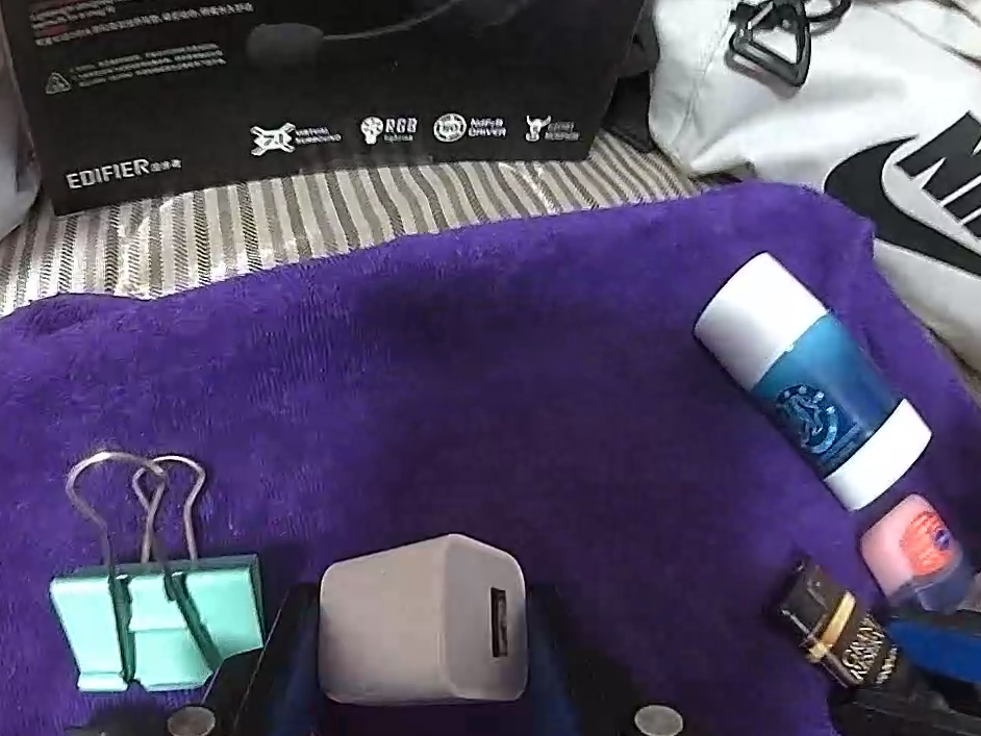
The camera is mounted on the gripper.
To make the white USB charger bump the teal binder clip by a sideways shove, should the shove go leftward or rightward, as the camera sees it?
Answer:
leftward
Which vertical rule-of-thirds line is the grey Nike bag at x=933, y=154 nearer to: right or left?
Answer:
right
